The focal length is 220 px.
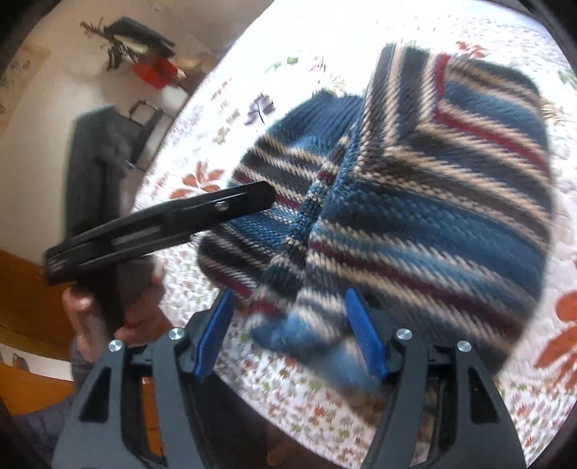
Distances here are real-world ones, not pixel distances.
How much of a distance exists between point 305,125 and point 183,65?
2.414 m

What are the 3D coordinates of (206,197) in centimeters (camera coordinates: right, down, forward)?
(-4.6, -2.2, 11.3)

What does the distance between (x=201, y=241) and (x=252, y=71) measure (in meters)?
0.459

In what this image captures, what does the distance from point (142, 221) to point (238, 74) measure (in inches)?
23.46

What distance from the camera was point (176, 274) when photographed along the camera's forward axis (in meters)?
0.342

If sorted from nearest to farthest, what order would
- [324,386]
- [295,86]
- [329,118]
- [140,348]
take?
[140,348], [324,386], [329,118], [295,86]

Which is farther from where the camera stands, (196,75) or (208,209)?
(196,75)

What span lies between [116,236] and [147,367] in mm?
66

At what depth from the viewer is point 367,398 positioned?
150 millimetres

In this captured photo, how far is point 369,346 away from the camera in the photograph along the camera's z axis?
3.11 inches

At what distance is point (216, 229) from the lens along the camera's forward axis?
0.243 metres

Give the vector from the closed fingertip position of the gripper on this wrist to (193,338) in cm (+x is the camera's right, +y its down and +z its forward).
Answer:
(-4.0, 0.3, -5.4)

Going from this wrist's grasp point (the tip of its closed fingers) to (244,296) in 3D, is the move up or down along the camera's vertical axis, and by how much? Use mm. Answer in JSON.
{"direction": "down", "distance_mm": 27}

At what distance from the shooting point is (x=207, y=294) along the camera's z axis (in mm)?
290

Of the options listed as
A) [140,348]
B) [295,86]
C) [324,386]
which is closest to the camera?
[140,348]

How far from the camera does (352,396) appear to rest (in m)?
0.157

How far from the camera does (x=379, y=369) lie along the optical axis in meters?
0.065

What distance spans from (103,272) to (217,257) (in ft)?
0.482

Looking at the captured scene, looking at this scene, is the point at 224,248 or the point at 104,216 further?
the point at 224,248

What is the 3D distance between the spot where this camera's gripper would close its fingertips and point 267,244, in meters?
0.098

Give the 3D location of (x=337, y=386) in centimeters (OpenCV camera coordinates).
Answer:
(4.3, 13.8, 16.8)

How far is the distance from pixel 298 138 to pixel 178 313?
1.049 feet

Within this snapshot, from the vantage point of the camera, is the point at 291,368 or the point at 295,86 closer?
the point at 291,368

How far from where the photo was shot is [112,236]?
3.36 inches

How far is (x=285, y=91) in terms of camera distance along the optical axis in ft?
1.094

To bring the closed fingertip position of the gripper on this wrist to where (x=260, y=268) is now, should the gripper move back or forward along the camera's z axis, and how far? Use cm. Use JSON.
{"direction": "forward", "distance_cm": 9.4}

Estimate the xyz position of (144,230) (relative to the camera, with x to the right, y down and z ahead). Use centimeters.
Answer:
(-7.2, -0.3, 9.2)
